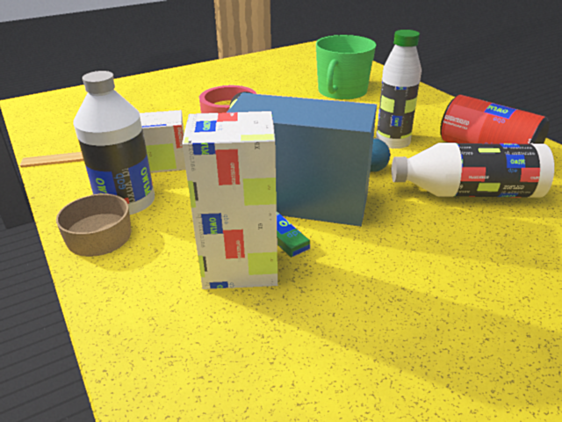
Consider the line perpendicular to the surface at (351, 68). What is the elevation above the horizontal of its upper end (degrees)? 5
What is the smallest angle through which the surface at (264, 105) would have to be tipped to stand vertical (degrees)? 90
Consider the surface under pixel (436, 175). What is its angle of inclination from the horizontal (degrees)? 76
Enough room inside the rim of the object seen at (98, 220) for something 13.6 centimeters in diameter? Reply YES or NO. NO
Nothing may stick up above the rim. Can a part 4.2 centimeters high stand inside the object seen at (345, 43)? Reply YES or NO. YES
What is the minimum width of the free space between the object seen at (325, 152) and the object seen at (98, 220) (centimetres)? 11.0
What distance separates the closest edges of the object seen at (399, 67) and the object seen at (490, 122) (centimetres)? 3.6
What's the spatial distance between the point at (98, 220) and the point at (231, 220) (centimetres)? 20.4
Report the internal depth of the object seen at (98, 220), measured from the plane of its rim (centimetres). 2.5
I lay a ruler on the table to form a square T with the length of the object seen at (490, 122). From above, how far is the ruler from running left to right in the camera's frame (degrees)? 49
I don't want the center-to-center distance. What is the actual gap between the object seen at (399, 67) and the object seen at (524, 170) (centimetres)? 8.4
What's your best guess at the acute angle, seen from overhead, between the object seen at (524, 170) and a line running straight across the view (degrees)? 2
